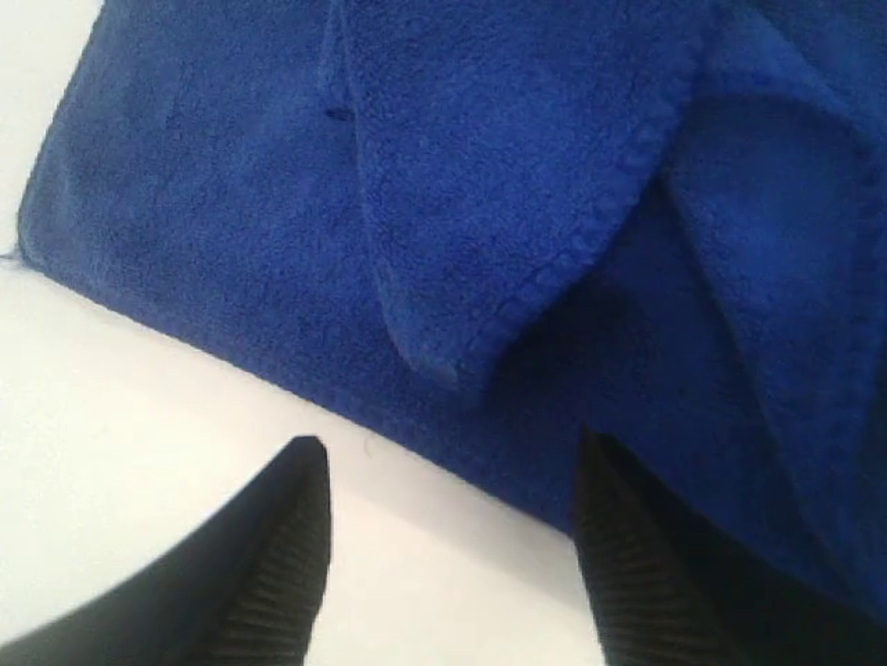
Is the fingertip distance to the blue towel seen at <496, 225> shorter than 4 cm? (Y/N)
N.
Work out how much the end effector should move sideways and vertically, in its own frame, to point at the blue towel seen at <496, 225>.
Right 0.9 cm; up 3.8 cm.
